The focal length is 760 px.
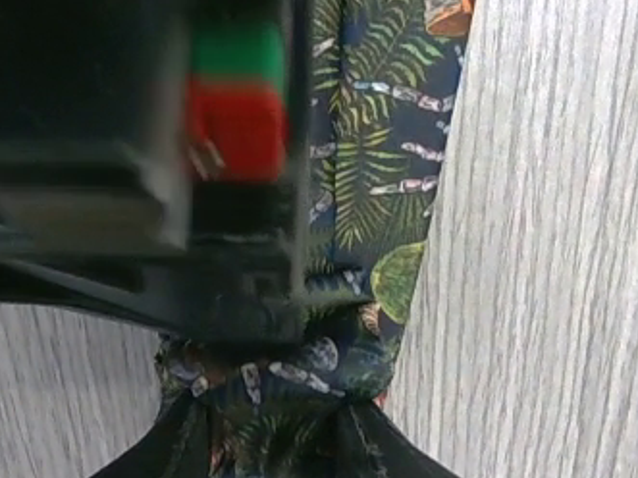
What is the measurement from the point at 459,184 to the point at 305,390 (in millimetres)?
48

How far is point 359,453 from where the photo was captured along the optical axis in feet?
0.34

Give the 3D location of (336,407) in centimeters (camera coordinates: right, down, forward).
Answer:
(0.3, 3.1, 13.8)

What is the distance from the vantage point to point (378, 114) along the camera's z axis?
0.438ft

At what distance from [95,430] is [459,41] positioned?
11.0 centimetres

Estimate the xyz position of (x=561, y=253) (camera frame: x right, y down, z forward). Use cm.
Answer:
(4.8, 0.3, 15.1)

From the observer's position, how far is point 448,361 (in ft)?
0.52

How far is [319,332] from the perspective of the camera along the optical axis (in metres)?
0.14

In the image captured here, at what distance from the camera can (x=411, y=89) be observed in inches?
5.24

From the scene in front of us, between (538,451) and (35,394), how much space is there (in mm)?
112

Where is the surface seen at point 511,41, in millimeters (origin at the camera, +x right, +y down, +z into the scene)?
(34, -34, 136)

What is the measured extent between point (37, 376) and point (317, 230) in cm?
6.9

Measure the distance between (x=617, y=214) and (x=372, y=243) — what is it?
4.9cm

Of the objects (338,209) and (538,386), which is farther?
(538,386)

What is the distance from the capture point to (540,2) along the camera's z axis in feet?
0.44

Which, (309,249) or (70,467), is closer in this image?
(309,249)

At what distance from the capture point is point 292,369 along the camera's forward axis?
5.29 inches

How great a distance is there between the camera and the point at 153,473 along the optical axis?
0.09 metres

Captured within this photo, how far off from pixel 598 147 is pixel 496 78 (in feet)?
0.08

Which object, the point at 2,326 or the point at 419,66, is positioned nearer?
the point at 419,66

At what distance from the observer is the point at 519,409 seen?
164 millimetres
